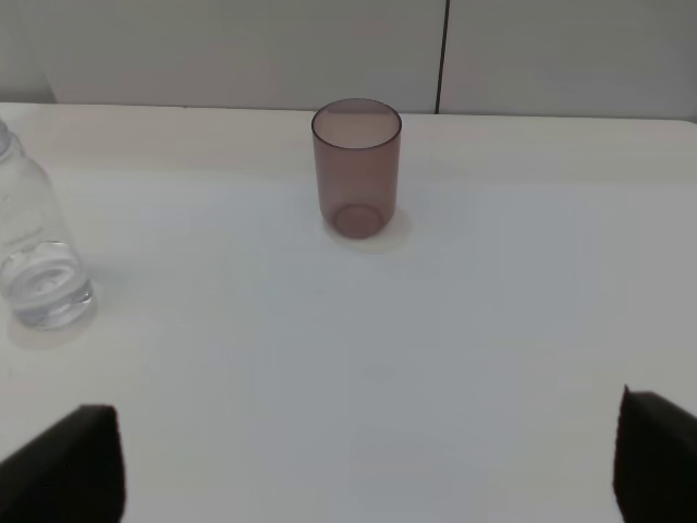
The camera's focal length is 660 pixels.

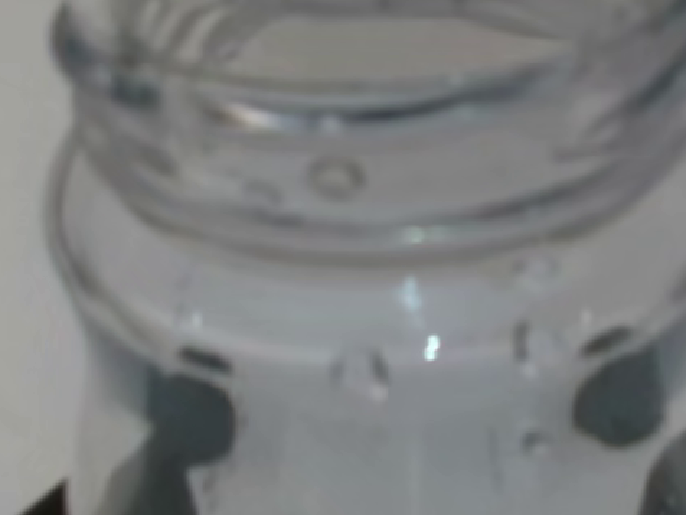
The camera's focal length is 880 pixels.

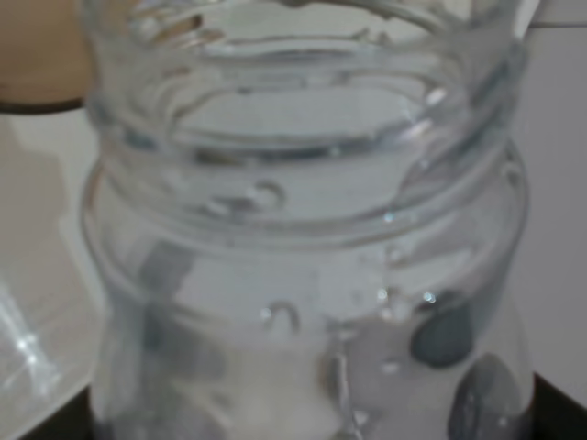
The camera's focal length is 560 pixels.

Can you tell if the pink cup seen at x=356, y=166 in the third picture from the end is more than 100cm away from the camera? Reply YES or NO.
NO.
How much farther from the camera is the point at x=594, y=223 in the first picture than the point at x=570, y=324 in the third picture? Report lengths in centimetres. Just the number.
21.6
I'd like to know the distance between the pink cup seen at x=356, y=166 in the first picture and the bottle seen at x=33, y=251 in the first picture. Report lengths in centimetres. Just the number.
23.3
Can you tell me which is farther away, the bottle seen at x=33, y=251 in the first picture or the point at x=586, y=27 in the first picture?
point at x=586, y=27 in the first picture
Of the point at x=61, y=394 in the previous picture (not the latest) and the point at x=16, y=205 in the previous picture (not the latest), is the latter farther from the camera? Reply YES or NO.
YES.
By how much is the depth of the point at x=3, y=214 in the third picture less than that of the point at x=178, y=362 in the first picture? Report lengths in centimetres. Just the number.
26.2
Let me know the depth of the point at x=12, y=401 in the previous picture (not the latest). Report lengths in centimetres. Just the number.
24.0
